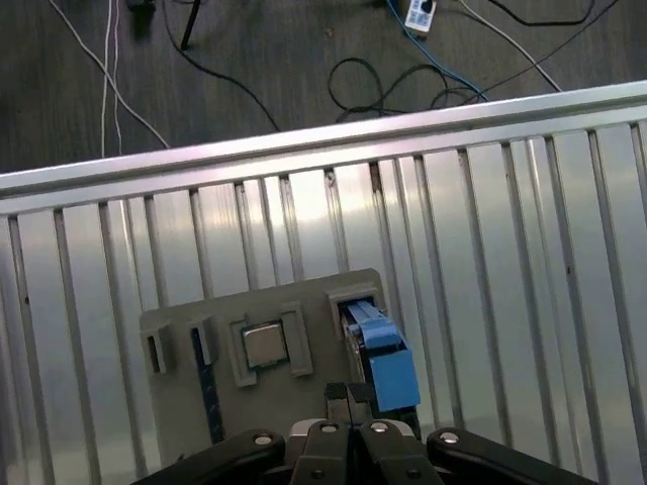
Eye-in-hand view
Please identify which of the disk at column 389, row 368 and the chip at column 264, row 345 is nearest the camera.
The disk
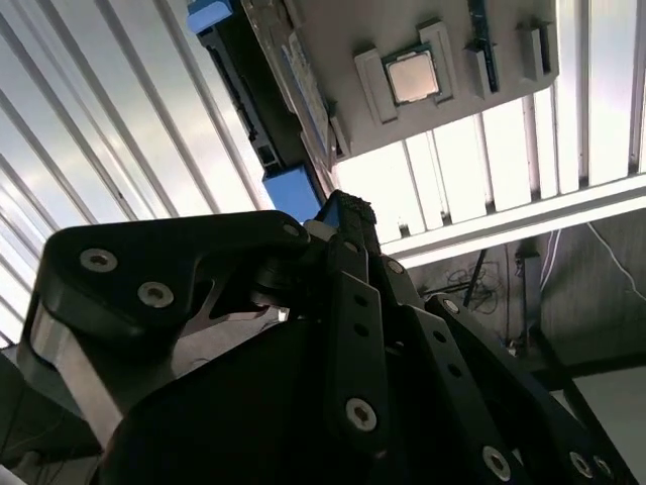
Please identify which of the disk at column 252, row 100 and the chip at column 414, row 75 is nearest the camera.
The disk
